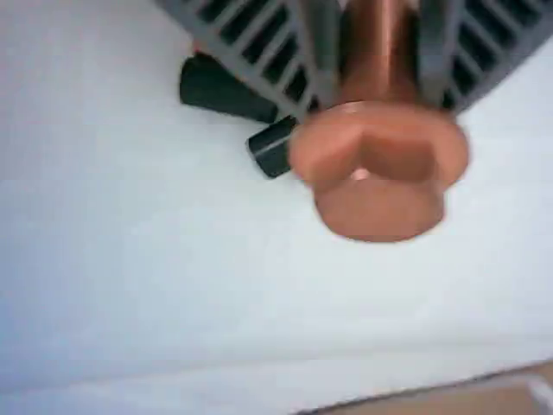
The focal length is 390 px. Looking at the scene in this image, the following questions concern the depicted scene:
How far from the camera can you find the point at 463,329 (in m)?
0.30

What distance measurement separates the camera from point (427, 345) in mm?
300

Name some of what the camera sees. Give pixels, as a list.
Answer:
- bolt (378,169)

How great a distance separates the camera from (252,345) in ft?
0.94

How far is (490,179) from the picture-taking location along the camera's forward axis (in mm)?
317

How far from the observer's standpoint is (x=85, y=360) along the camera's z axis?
274 millimetres

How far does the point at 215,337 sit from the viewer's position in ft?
0.94

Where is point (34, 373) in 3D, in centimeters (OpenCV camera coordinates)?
(-15.9, 11.7, 26.9)

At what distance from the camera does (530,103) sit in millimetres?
321

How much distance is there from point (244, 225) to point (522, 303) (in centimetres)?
22.9

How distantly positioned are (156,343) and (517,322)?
276 mm

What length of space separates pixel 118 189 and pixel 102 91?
7.3 centimetres

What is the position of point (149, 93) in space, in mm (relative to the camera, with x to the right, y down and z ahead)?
(-88, -81, 294)

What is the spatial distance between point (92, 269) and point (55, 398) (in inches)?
3.48

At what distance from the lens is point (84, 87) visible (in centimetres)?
28.7
